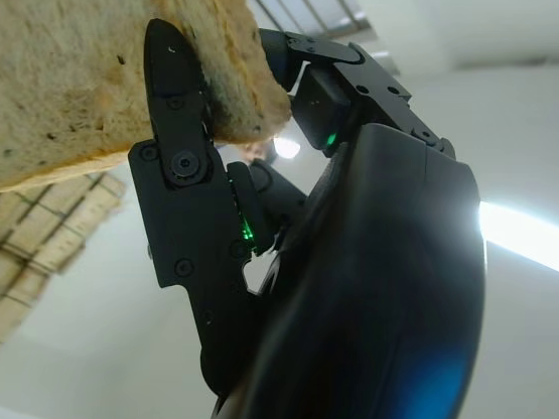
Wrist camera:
> Ranking the spot at (x=93, y=226) and the spot at (x=505, y=141) by distance from the camera, which comes out farther? Format: JSON
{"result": "spot at (x=93, y=226)"}
> Which is farther away in this picture, the spot at (x=71, y=306) or the spot at (x=217, y=324)? Format: JSON
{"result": "spot at (x=71, y=306)"}
> Let me know whether the spot at (x=13, y=293) is farther from the camera than 5 m. Format: JSON
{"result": false}
> Roughly how far is the spot at (x=71, y=306) from the spot at (x=217, y=324) in the actual scene (metres)? Format: JSON
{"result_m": 4.14}
